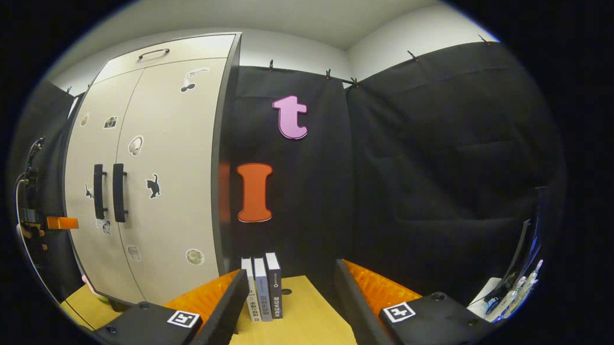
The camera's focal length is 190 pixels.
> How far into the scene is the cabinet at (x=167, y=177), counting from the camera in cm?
About 32.0 centimetres from the camera.
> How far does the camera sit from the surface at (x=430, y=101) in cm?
Around 65.8 centimetres.
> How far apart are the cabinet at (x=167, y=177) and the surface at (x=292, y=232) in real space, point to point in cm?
It's about 74.0 centimetres.
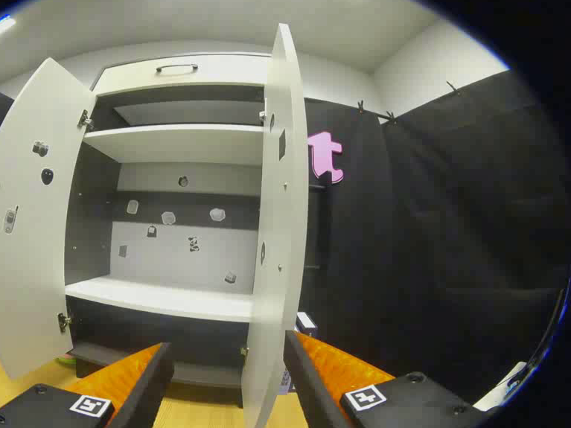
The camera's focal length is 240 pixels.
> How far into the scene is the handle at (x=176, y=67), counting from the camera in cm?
About 46.9 centimetres from the camera.
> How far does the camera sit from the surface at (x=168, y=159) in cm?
Around 68.2 centimetres.
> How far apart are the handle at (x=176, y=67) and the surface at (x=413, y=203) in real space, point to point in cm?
It's about 109.1 centimetres.
